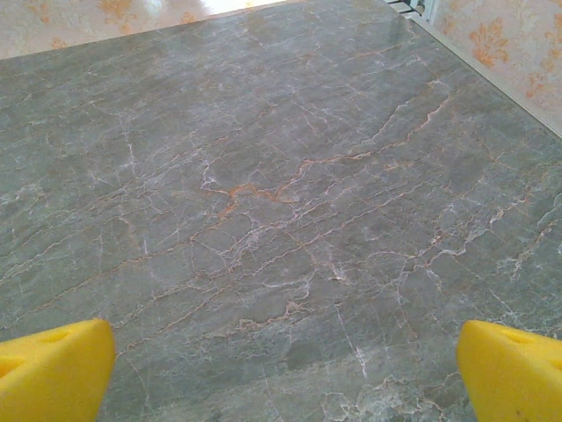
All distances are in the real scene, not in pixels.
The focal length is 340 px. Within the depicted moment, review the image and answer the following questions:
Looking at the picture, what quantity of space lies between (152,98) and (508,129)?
0.885 ft

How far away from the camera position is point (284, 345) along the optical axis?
0.498 ft

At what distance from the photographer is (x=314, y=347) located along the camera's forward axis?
0.493ft

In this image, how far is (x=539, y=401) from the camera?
66mm

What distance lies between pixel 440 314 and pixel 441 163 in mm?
100

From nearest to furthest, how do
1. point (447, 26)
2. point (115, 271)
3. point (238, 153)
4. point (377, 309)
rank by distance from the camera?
point (377, 309), point (115, 271), point (238, 153), point (447, 26)

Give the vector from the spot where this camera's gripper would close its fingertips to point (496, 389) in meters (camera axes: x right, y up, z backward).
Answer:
(0.048, -0.007, 0.015)

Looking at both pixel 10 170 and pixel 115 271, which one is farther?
pixel 10 170

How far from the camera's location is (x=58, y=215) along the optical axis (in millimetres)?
210

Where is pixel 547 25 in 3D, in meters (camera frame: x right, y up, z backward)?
(0.224, 0.156, -0.290)

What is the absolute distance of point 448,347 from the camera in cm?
14.6

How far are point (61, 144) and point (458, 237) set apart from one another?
0.905 feet

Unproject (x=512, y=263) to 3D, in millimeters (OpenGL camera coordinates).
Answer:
(113, -27, -169)

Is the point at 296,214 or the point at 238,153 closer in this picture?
the point at 296,214

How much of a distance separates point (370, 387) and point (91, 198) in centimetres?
19.3

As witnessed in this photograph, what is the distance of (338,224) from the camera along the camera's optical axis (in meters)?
0.19

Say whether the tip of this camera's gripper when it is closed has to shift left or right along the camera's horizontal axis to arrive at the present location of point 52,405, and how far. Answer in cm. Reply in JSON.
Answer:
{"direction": "left", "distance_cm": 4.8}

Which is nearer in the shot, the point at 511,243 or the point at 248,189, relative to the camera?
the point at 511,243

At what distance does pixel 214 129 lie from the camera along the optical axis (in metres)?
0.25

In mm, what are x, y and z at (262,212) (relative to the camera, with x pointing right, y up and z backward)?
(-13, -2, -200)

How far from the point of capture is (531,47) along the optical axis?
1.010 ft

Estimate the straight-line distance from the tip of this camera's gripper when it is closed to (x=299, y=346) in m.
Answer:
0.06

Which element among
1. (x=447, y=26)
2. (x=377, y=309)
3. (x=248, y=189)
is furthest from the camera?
(x=447, y=26)

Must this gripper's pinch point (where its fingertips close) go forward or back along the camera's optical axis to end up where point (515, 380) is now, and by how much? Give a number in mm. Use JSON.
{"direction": "back", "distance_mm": 21}

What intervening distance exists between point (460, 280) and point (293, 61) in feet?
0.76

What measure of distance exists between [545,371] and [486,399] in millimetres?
23

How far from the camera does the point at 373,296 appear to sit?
0.535ft
